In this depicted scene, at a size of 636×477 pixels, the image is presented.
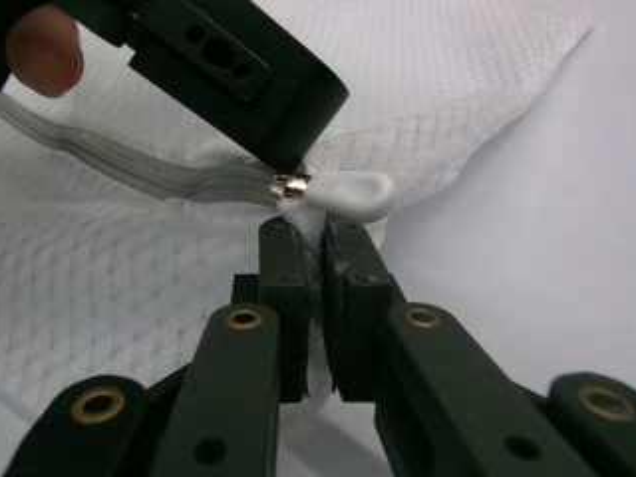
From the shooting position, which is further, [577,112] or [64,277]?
[577,112]

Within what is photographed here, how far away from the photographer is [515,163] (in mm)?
197

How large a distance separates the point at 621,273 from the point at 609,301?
1.5cm

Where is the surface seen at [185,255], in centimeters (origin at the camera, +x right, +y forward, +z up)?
(-3.9, 12.5, -0.5)

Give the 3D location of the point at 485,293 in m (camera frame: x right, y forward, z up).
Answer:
(0.057, 0.152, -0.019)

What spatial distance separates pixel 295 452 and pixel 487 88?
204mm

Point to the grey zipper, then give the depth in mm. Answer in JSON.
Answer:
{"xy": [152, 179], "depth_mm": 165}

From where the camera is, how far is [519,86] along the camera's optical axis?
234mm

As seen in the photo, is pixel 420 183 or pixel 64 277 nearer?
pixel 64 277

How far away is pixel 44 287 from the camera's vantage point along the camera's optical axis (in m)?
0.124

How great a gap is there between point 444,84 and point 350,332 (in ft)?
0.656

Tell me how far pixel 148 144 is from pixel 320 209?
0.326 ft

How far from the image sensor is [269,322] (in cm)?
6.8

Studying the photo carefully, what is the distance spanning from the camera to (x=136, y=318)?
4.57 inches

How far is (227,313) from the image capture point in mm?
70

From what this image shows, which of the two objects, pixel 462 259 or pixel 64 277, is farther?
pixel 462 259

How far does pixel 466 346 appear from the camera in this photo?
64 millimetres

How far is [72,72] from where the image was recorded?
11.6cm
